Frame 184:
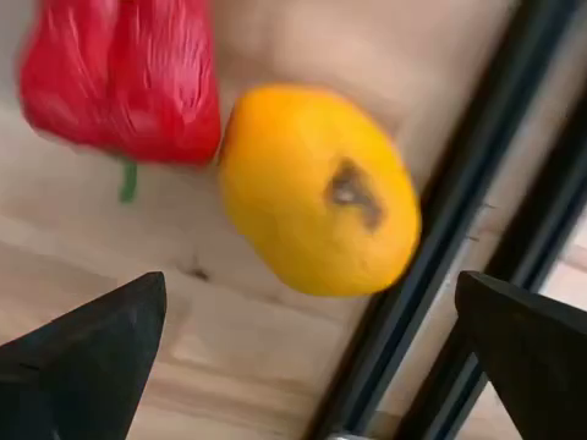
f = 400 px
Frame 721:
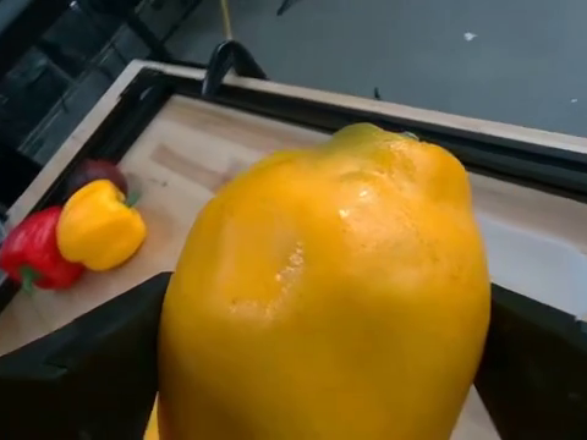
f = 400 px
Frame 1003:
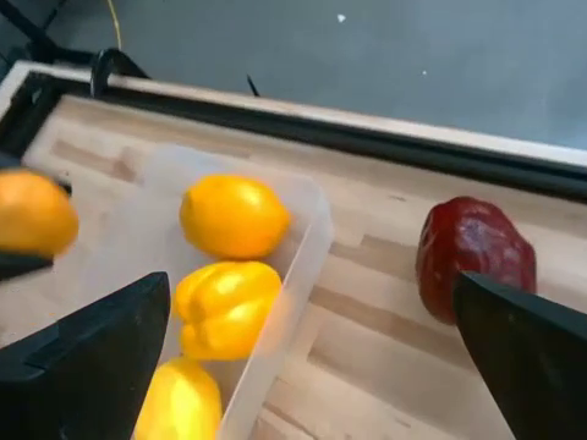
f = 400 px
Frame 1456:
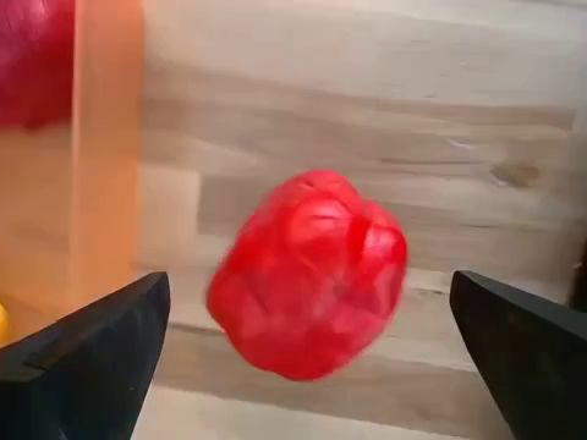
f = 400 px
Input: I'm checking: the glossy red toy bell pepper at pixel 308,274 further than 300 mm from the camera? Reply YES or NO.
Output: NO.
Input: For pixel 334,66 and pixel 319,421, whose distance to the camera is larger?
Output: Measured from the camera, the farther of pixel 334,66 and pixel 319,421 is pixel 319,421.
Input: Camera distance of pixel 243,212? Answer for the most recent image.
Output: From the lens, pixel 243,212 is about 210 mm away.
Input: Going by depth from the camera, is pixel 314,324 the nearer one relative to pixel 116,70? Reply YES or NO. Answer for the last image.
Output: YES.
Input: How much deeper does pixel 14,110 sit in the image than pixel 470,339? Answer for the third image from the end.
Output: From the viewpoint, pixel 14,110 is farther than pixel 470,339 by approximately 2800 mm.
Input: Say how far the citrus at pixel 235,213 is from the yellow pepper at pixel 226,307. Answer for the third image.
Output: distance from the citrus at pixel 235,213 to the yellow pepper at pixel 226,307 is roughly 78 mm
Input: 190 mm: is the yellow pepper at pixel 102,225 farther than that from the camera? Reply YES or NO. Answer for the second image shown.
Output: YES.
